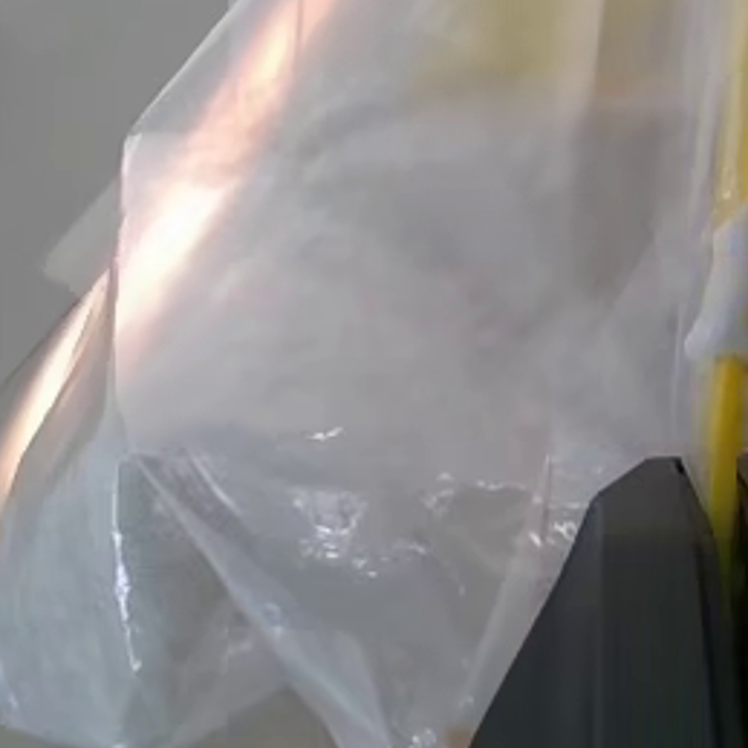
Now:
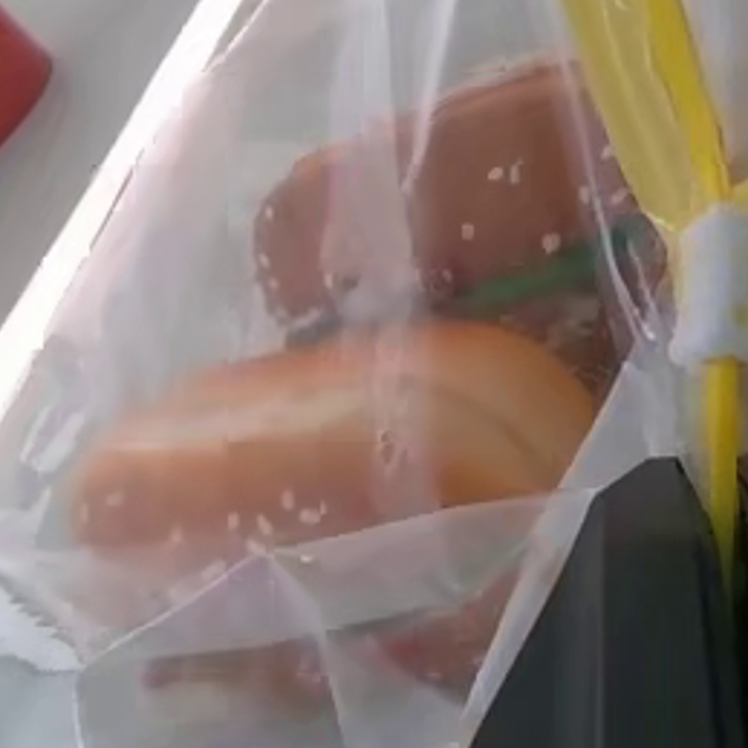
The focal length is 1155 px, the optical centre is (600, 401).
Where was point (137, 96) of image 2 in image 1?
out of view
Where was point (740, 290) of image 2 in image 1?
moved
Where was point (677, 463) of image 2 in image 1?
on the gripper
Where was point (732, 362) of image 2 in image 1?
moved
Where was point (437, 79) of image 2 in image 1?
out of view
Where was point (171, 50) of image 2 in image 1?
out of view
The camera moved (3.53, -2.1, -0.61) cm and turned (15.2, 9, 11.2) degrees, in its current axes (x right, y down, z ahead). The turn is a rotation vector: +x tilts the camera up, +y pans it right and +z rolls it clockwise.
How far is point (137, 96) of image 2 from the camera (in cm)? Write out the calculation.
In image 1: out of view, so can't triangulate
Depth ≈ 41.5 cm
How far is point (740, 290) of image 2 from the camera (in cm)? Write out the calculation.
In image 1: it moved, so can't triangulate
Depth ≈ 9.9 cm
